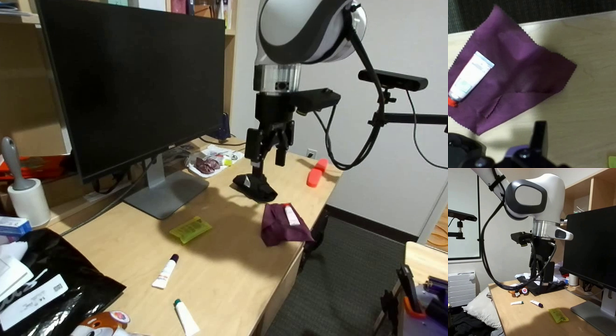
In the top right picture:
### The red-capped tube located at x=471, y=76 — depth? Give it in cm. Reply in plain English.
From where the picture was taken, the red-capped tube located at x=471, y=76 is about 35.2cm away.

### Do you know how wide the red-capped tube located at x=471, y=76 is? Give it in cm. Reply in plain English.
The true width of the red-capped tube located at x=471, y=76 is 2.6cm.

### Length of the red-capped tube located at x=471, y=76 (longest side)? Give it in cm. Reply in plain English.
The object referred to as the red-capped tube located at x=471, y=76 is roughly 8.8cm long.

